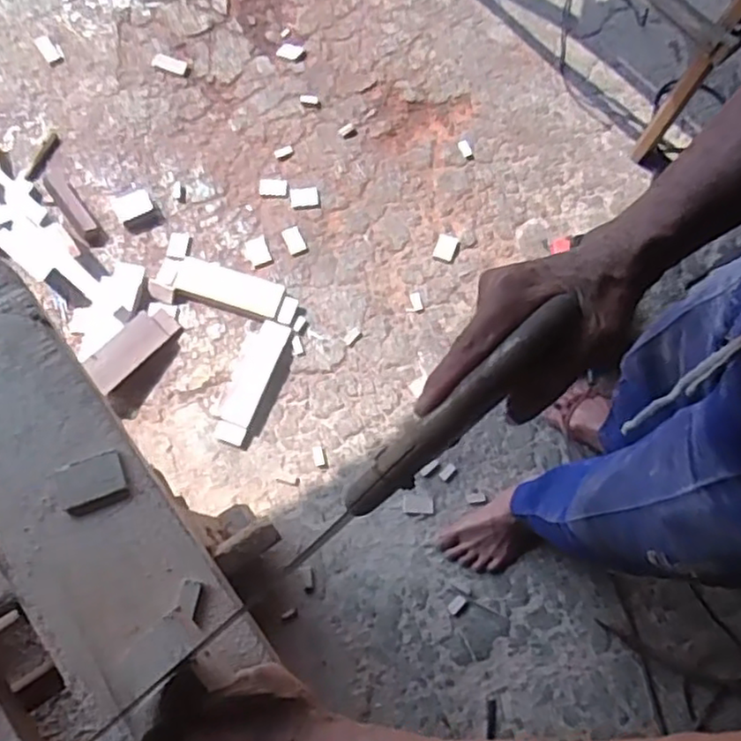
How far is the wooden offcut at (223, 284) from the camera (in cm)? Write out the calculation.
Opposite edges: (177, 272), (281, 303)
True size ≈ 21.7 cm
Size in the image = √((281 − 177)² + (303 − 272)²) = 109 px
Focal length ≈ 690 px
Depth = focal length × true size / size in the image = 690 × 21.7 / 109 = 137.4 cm
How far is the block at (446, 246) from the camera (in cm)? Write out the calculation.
Opposite edges: (451, 235), (442, 261)
True size ≈ 5.8 cm
Size in the image = √((451 − 442)² + (261 − 235)²) = 28 px
Depth = focal length × true size / size in the image = 690 × 5.8 / 28 = 142.9 cm
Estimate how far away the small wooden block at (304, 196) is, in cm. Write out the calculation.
Opposite edges: (289, 198), (319, 198)
True size ≈ 6.3 cm
Size in the image = 319 − 289 = 30 px
Depth = focal length × true size / size in the image = 690 × 6.3 / 30 = 144.9 cm
